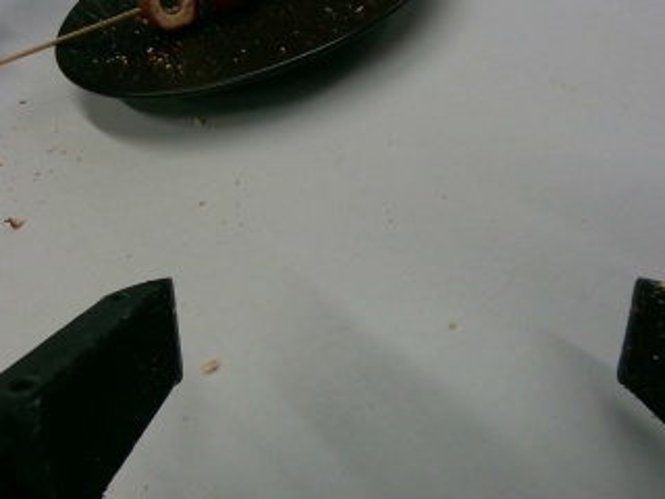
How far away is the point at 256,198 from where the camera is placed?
168 mm

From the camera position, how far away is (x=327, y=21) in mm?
206

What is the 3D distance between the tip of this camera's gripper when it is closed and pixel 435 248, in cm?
3.0

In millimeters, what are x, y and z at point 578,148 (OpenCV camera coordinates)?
(82, -34, 145)

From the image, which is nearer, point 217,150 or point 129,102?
point 217,150

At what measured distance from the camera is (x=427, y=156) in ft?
0.525

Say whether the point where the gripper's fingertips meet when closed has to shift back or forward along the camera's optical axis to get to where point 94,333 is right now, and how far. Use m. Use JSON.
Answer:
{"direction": "back", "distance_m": 0.043}

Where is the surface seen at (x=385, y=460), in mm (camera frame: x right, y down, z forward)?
(12, 49, 105)

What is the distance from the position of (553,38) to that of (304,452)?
0.185 m

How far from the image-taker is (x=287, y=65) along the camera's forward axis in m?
0.175

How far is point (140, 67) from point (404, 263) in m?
0.167

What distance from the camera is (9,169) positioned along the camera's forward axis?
22.0 cm

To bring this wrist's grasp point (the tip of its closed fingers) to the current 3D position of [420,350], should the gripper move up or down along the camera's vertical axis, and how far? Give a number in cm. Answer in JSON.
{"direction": "down", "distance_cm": 2.0}

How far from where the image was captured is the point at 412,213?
5.76 inches

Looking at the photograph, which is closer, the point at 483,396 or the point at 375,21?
the point at 483,396

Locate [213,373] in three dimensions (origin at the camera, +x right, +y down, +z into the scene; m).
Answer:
(-0.034, 0.035, 0.129)

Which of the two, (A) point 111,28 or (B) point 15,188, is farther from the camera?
(A) point 111,28

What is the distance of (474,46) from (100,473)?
0.653ft

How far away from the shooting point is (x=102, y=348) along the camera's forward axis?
0.220ft

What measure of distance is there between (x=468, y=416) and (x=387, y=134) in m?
0.108

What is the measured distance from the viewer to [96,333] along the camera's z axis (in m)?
0.068

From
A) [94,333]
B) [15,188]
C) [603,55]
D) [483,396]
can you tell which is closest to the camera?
[94,333]

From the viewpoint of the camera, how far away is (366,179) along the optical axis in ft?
0.526

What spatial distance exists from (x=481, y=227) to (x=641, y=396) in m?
0.067

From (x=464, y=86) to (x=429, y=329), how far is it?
0.108m

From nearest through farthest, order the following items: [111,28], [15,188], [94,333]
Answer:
[94,333] → [15,188] → [111,28]

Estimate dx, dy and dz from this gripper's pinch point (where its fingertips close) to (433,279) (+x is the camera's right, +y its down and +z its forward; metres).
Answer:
(0.014, 0.002, 0.018)
